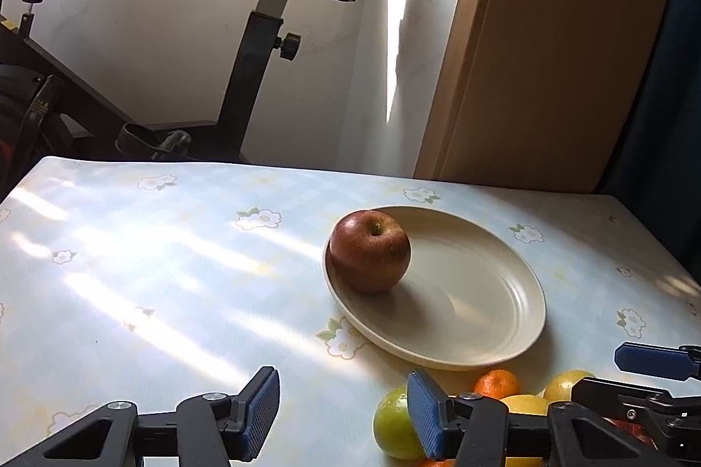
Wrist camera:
Q1. When the plate at column 466, row 304 is dragged toward the photo's centre, which side of it leads, left or right?
A1. Left

Q2. If the plate at column 466, row 304 were slid straight up to the top edge of the photo, would it still be in the right half?
A2. Yes

